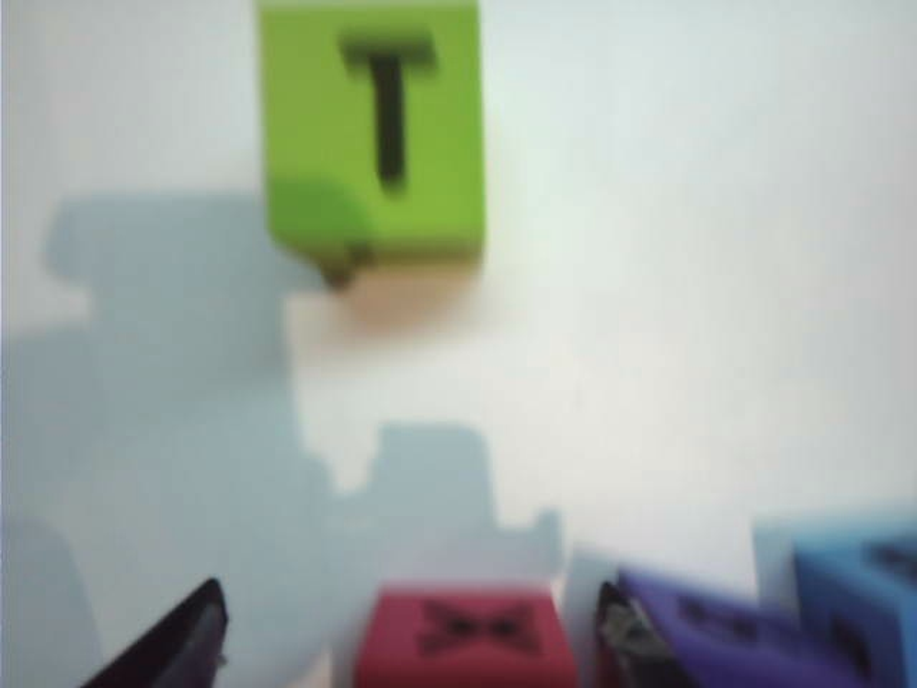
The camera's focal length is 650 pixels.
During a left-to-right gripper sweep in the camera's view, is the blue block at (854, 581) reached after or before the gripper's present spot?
after
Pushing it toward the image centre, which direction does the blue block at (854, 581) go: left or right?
left
